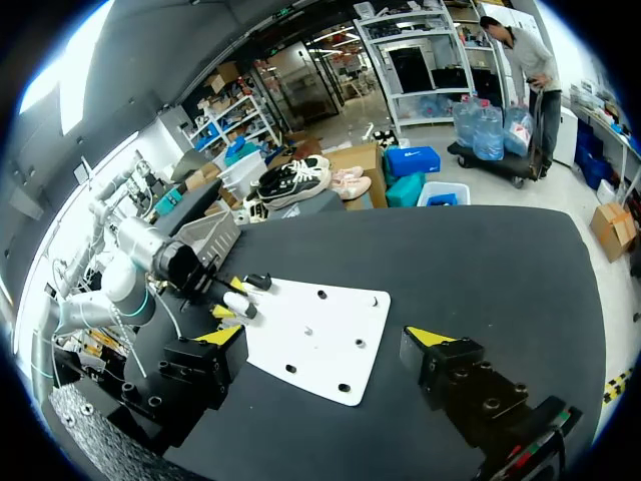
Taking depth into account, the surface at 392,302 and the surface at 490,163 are 1.739m apart.
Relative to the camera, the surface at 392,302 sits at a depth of 0.274m.
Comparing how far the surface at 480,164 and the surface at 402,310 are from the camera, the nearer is the surface at 402,310.
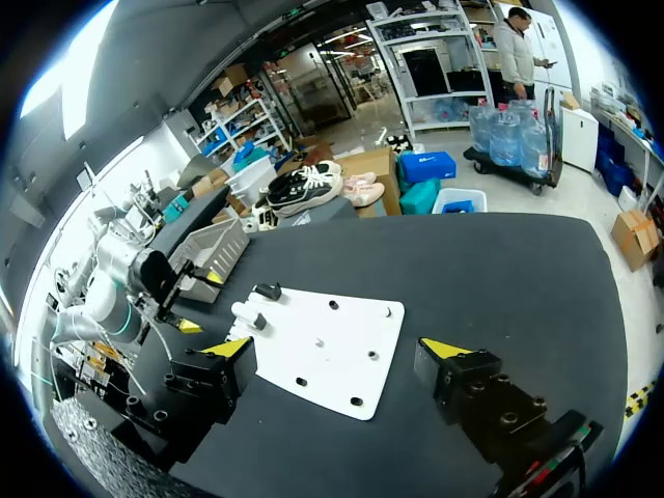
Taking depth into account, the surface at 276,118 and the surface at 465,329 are 3.697m apart.
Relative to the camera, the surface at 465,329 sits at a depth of 0.224m.
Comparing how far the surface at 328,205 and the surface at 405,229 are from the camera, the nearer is the surface at 405,229.
